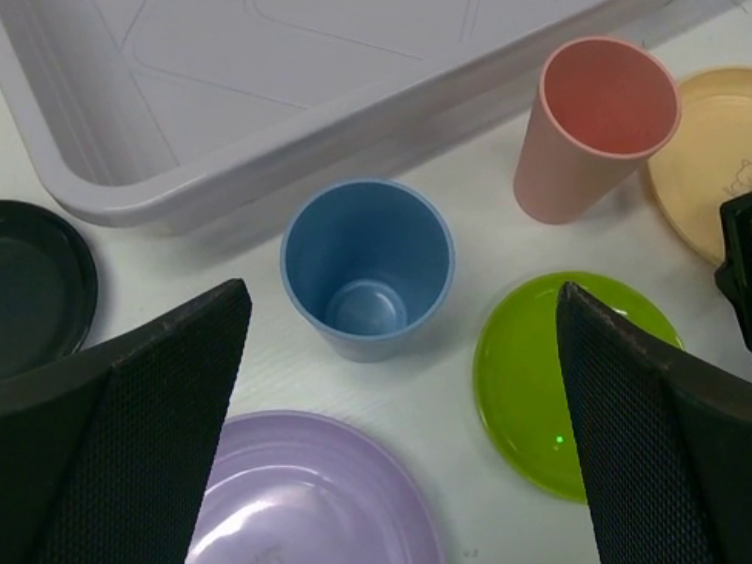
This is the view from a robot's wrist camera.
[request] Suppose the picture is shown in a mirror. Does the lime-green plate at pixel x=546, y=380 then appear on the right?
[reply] No.
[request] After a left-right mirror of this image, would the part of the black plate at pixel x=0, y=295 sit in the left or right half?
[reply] Right.
